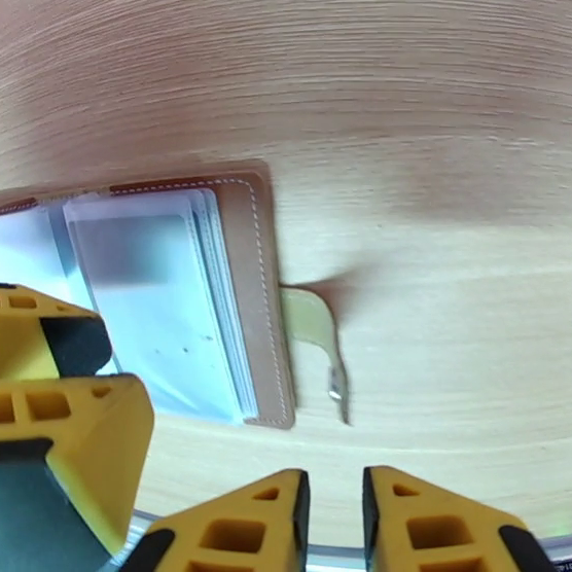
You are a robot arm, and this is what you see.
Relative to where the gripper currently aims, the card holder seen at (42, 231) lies 4.6 inches to the left and 1.3 inches up.
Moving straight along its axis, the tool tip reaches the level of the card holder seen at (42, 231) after 3.0 inches.
